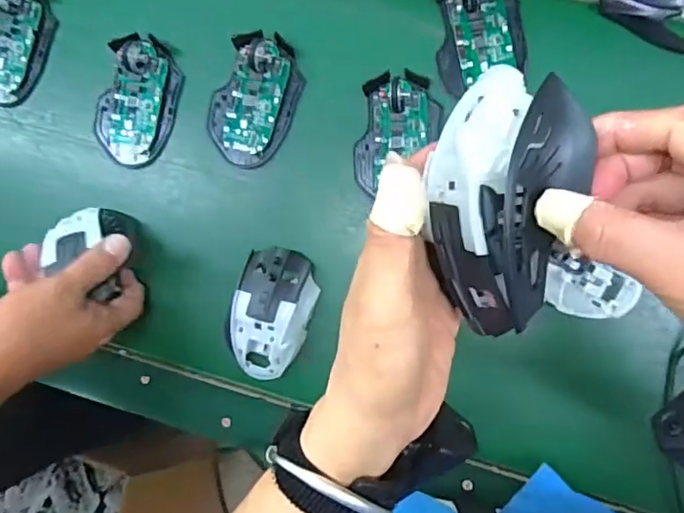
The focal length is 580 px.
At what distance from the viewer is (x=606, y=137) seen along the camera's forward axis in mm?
217

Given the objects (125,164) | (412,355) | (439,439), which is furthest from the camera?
(125,164)

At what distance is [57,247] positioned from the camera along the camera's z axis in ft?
1.641

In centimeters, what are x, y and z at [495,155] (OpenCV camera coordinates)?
(6.2, -4.1, 23.1)

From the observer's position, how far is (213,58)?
0.536 meters

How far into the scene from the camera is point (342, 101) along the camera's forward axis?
510 millimetres

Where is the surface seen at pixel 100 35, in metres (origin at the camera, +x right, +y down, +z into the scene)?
(-0.224, -0.206, 0.561)

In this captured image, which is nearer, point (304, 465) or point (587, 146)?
point (587, 146)

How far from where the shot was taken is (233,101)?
20.86 inches

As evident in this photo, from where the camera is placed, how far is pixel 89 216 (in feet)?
1.715

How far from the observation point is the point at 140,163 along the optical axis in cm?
55.3

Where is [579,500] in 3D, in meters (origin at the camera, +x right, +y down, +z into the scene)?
(0.175, 0.179, 0.417)

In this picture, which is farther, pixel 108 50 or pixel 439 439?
pixel 108 50

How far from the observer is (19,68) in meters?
0.577

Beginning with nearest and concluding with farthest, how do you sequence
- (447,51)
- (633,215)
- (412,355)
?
1. (633,215)
2. (412,355)
3. (447,51)

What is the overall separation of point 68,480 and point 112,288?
760 millimetres

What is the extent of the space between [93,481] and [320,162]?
0.860m

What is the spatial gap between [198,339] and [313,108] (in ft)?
0.789

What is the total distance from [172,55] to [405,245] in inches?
16.29

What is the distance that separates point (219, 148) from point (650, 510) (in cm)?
48.4

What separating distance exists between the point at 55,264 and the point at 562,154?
420mm

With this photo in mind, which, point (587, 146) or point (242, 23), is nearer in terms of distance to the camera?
point (587, 146)

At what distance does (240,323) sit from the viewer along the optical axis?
50.6 cm
